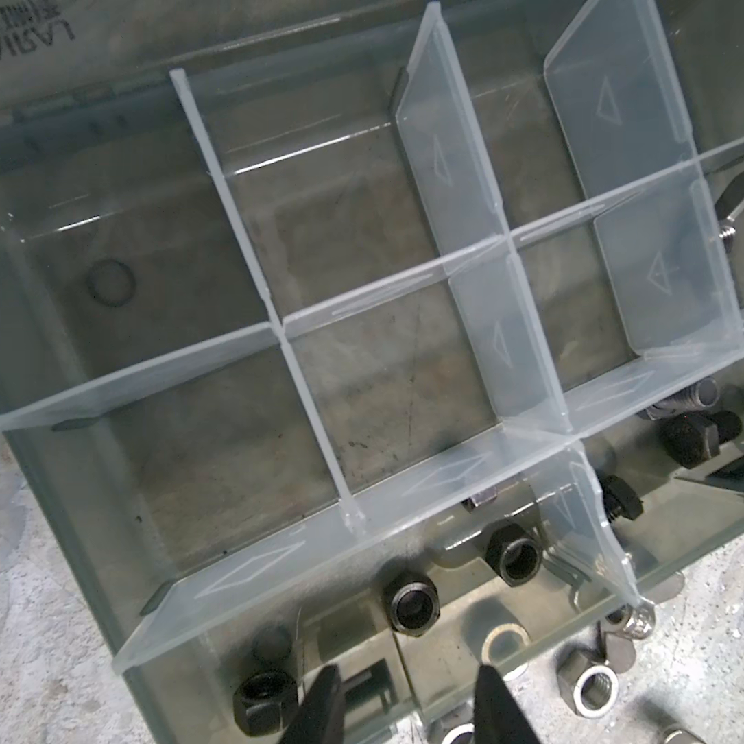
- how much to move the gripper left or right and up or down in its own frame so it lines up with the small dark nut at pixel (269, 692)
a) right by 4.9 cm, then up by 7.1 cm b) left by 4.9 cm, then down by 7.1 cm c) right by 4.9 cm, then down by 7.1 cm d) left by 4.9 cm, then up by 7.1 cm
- b
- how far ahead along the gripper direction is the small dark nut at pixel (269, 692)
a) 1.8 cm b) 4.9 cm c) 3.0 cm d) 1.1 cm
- b
